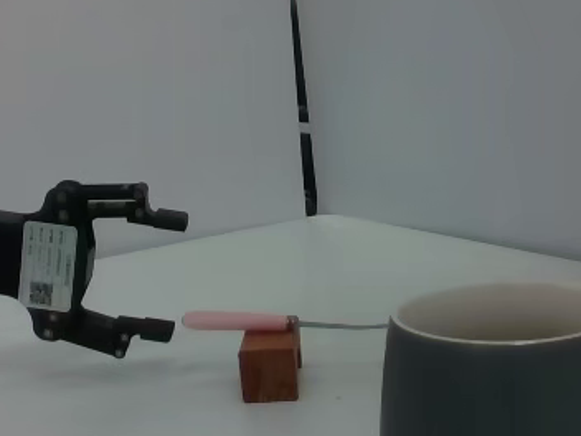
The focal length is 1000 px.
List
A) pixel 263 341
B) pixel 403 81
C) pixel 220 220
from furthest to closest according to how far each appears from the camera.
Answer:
pixel 220 220 → pixel 403 81 → pixel 263 341

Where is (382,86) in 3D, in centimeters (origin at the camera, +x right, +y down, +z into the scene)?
(8.4, -12.1, 92.7)

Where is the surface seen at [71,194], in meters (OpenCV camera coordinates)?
(-0.121, -0.013, 0.548)

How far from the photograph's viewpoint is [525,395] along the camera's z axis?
1.064 feet

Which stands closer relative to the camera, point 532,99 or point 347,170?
point 532,99

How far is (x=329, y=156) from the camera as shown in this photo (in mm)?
1019

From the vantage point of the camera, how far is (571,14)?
0.73 m

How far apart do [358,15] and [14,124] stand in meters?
0.33

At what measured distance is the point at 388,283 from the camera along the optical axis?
0.75 metres

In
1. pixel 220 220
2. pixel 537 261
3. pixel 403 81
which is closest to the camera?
pixel 537 261

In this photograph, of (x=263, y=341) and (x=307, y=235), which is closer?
(x=263, y=341)

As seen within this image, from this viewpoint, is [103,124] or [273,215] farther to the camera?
[273,215]

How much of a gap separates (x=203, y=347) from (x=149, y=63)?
1.253ft

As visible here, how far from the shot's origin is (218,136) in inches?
38.32

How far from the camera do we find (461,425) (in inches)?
13.05

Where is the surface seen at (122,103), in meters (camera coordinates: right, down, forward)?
(-0.155, -0.106, 0.922)

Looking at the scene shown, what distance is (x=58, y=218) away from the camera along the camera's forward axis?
548mm

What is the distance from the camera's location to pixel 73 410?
0.54 m

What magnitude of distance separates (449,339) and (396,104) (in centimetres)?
60.3

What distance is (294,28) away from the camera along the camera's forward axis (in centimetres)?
100.3

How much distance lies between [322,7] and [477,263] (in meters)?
0.33

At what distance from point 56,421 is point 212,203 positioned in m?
0.47

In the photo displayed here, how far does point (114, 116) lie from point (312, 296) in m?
0.30
